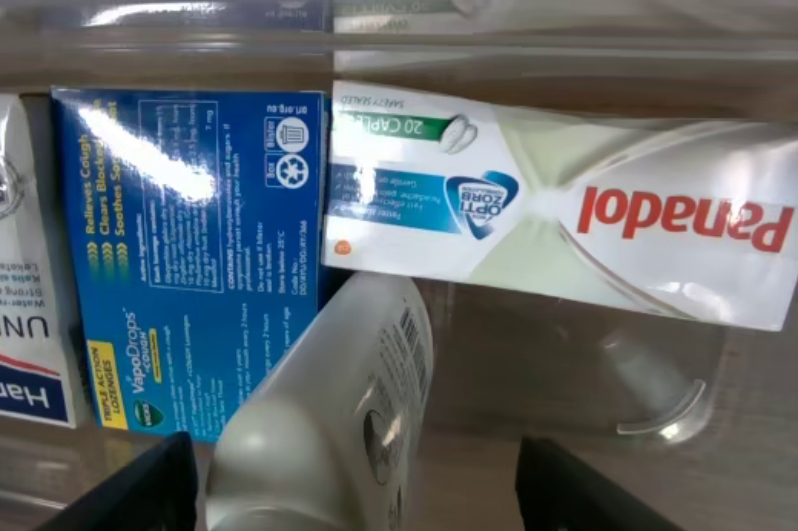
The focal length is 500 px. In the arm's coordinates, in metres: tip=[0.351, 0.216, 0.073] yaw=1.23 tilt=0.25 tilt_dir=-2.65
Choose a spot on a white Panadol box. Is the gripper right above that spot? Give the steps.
White Panadol box: at (645, 215)
Spot straight below the gripper: (368, 457)
Offset right in the image ≈ 0.058 m
Offset up in the image ≈ 0.042 m
Image right, in the arm's axes = (cos(yaw), sin(yaw)) = (cos(1.23), sin(1.23)) = (0.334, 0.942)
Image up, in the arm's axes = (-sin(yaw), cos(yaw)) = (-0.942, 0.334)
Move = offset right × image right + offset up × image up = 0.058 × (0.334, 0.942) + 0.042 × (-0.942, 0.334) = (-0.020, 0.069) m
Target = tip + move = (0.351, 0.216) + (-0.020, 0.069) = (0.331, 0.285) m
Length of the move = √((-0.020)² + 0.069²) = 0.072 m
Lined up (within 0.02 m)? 0.072 ≥ 0.02, so no
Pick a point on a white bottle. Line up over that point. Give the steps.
White bottle: at (315, 451)
Spot straight below the gripper: (368, 457)
Offset right in the image ≈ -0.006 m
Offset up in the image ≈ 0.008 m
Image right, in the arm's axes = (cos(yaw), sin(yaw)) = (cos(1.23), sin(1.23)) = (0.334, 0.942)
Image up, in the arm's axes = (-sin(yaw), cos(yaw)) = (-0.942, 0.334)
Move = offset right × image right + offset up × image up = -0.006 × (0.334, 0.942) + 0.008 × (-0.942, 0.334) = (-0.010, -0.003) m
Target = tip + move = (0.351, 0.216) + (-0.010, -0.003) = (0.341, 0.213) m
Length of the move = √((-0.010)² + (-0.003)²) = 0.010 m
Already lined up (within 0.02 m)? 0.010 < 0.02, so yes
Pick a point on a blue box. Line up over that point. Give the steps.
Blue box: at (192, 166)
Spot straight below the gripper: (368, 457)
Offset right in the image ≈ -0.059 m
Offset up in the image ≈ 0.051 m
Image right, in the arm's axes = (cos(yaw), sin(yaw)) = (cos(1.23), sin(1.23)) = (0.334, 0.942)
Image up, in the arm's axes = (-sin(yaw), cos(yaw)) = (-0.942, 0.334)
Move = offset right × image right + offset up × image up = -0.059 × (0.334, 0.942) + 0.051 × (-0.942, 0.334) = (-0.068, -0.039) m
Target = tip + move = (0.351, 0.216) + (-0.068, -0.039) = (0.283, 0.177) m
Length of the move = √((-0.068)² + (-0.039)²) = 0.078 m
Already lined up (within 0.02 m)? 0.078 ≥ 0.02, so no
